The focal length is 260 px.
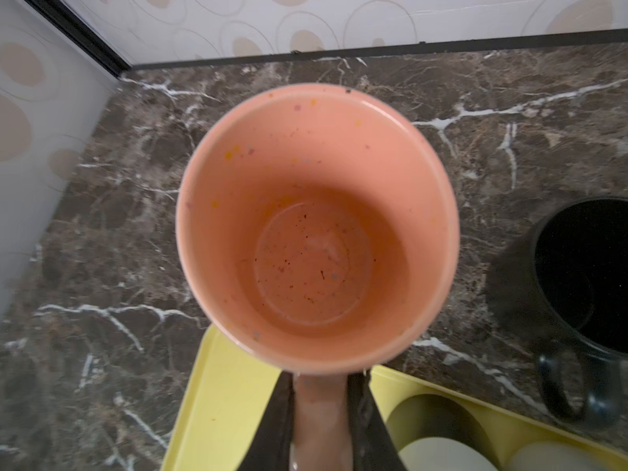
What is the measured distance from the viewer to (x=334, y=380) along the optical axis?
0.080m

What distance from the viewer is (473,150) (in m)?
0.270

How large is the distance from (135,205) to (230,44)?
0.295 metres

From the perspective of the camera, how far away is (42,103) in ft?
1.605

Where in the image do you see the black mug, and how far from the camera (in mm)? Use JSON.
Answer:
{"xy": [614, 277], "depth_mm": 180}

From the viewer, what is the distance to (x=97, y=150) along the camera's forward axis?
19.17 inches

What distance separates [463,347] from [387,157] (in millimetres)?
208

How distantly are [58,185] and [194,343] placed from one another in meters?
0.468

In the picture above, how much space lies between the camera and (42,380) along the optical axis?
1.232 feet

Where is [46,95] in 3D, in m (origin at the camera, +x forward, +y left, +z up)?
(0.492, 0.487, 0.239)

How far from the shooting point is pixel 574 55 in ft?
0.862

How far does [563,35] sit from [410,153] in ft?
1.221

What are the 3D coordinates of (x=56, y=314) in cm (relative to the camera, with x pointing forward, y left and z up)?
(40.3, 38.2, -11.0)

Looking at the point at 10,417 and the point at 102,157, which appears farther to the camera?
the point at 102,157

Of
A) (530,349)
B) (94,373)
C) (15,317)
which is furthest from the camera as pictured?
(15,317)

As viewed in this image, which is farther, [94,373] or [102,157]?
[102,157]

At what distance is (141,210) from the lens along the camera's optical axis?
407 millimetres

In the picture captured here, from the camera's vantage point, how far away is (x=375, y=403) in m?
0.070
